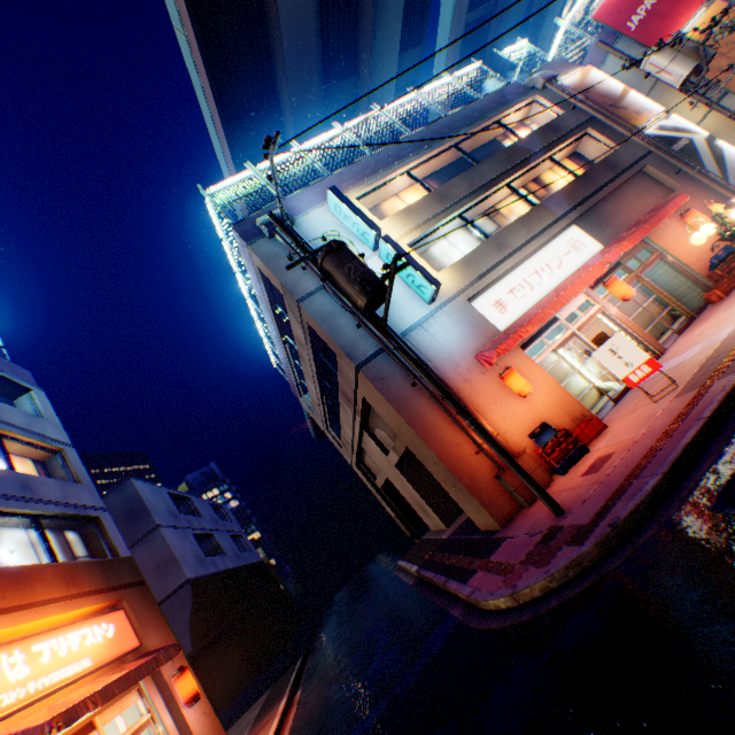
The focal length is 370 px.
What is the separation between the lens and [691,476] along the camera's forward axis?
17.2ft

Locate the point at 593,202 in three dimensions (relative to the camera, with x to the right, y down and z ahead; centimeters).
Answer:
(889, -649, 1448)

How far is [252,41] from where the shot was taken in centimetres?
2105

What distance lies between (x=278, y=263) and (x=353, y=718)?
11.9 meters

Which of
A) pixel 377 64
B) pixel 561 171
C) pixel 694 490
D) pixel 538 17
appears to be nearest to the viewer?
pixel 694 490

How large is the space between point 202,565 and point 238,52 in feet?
93.9

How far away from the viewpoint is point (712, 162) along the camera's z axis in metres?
15.6

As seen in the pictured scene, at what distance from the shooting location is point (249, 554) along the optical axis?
2945cm

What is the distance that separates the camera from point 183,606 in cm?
1661

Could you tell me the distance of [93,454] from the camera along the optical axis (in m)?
70.7

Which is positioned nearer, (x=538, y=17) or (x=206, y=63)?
(x=206, y=63)

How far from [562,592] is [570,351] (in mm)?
10412

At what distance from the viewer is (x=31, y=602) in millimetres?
8023

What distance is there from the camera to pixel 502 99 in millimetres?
17172

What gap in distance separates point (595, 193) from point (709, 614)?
15.9 metres

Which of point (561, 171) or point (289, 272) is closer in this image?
point (289, 272)

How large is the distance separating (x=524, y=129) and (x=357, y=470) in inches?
835

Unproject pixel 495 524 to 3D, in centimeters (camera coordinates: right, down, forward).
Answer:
(329, 403, 945)

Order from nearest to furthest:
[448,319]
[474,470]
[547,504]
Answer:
[547,504]
[474,470]
[448,319]

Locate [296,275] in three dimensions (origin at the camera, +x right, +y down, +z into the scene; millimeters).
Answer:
(-2357, -3086, 12266)

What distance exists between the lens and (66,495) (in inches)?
461

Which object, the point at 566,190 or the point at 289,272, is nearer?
the point at 289,272

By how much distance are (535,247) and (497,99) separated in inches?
355
